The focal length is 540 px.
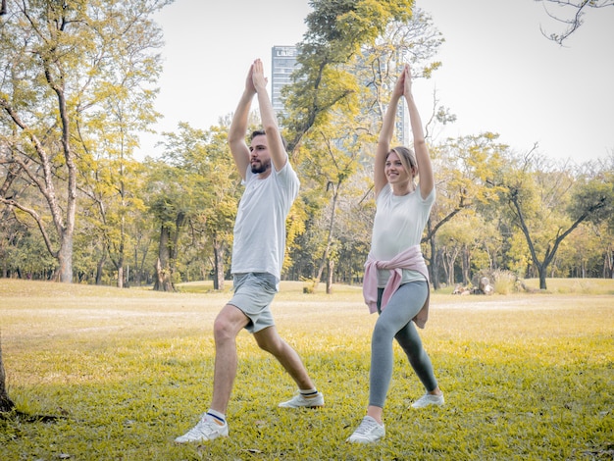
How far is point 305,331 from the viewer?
33.6ft

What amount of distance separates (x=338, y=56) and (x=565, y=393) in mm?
19985

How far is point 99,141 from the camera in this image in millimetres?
33875

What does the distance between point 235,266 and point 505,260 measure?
58.6 metres

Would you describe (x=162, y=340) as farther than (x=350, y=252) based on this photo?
No

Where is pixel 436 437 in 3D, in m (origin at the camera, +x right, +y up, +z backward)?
(0.85, -1.36, -3.58)

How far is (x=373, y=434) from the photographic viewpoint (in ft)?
11.4

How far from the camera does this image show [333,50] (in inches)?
894

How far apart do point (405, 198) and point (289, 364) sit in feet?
5.04

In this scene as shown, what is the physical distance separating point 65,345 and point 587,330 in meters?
9.16

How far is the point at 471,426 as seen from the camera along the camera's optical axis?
3883 mm

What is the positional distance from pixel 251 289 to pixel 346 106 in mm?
23692

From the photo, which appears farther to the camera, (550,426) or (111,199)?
(111,199)

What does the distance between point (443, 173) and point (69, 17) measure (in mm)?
22989

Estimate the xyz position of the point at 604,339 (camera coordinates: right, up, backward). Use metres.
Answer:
(4.64, -1.70, -8.49)

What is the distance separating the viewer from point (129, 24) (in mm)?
30984

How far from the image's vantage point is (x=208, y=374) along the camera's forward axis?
19.9ft

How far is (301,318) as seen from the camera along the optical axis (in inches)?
545

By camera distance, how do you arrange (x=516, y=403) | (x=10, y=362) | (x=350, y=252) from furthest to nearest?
(x=350, y=252) → (x=10, y=362) → (x=516, y=403)

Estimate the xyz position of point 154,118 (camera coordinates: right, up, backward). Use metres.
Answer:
(-9.67, 7.12, -34.56)

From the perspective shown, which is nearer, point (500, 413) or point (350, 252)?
point (500, 413)

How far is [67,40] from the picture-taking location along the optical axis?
24953mm

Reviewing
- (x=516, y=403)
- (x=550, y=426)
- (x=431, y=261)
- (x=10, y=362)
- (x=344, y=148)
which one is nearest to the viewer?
(x=550, y=426)
